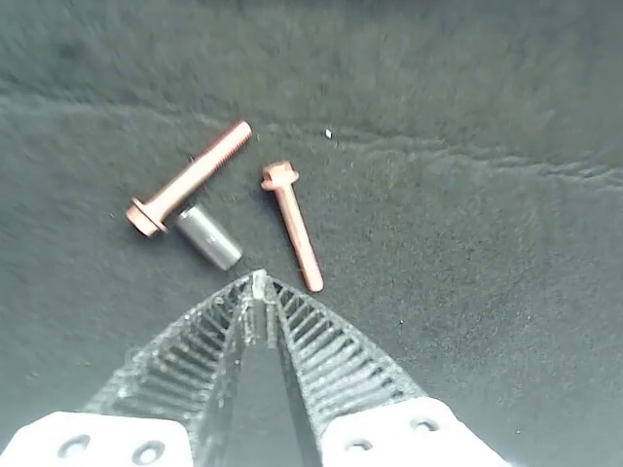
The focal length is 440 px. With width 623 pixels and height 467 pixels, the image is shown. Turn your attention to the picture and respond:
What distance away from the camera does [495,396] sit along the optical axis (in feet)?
0.965

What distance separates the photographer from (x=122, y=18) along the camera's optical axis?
20.2cm

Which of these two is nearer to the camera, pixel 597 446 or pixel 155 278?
pixel 155 278

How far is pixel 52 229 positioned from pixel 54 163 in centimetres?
2.9

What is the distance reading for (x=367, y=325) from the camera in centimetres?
26.0

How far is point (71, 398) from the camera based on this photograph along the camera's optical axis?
0.212 metres

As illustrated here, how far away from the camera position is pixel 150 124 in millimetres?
208

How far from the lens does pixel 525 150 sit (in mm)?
280

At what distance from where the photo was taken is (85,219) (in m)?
0.203

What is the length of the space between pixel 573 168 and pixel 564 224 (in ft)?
0.121

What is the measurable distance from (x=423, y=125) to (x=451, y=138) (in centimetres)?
2.0

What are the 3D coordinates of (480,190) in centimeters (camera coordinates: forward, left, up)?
(27.3, -10.9, 2.4)

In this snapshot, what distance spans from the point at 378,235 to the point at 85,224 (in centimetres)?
15.3

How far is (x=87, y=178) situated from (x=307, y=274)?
11.8 cm

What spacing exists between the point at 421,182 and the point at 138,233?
0.523ft

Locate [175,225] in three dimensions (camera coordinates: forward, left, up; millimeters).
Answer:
(216, 62, 2)

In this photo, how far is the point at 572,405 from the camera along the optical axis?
314 millimetres

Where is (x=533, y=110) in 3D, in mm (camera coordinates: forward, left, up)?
(278, -145, 74)

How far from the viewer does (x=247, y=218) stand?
23.0 centimetres

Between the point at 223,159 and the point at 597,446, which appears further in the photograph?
the point at 597,446
